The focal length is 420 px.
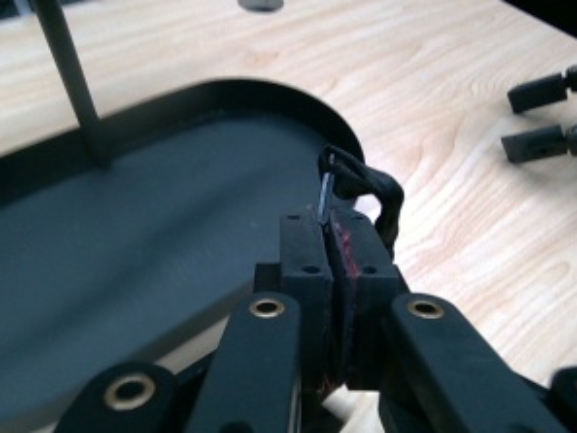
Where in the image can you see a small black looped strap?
[368, 189]

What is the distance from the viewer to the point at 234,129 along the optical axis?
320mm

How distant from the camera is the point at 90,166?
284 millimetres

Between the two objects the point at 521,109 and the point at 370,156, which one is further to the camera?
the point at 521,109

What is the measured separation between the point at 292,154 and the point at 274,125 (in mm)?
32

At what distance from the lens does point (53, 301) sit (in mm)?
226

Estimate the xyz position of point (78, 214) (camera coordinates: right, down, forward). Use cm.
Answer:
(-13.2, -0.1, 26.1)

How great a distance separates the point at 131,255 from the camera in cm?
24.7

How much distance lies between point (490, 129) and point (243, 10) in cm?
26.8

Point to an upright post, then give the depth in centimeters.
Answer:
(70,72), 22.3 centimeters

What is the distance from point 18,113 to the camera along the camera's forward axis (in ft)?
1.029

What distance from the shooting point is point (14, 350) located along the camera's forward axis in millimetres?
209

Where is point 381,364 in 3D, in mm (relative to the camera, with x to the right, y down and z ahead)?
(18, 28, 81)

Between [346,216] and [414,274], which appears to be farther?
[414,274]

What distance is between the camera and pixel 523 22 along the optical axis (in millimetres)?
471

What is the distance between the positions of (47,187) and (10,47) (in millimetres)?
181

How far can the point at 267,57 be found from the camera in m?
0.387

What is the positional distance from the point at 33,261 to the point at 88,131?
3.31 inches

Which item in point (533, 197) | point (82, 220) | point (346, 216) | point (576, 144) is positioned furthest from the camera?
point (533, 197)
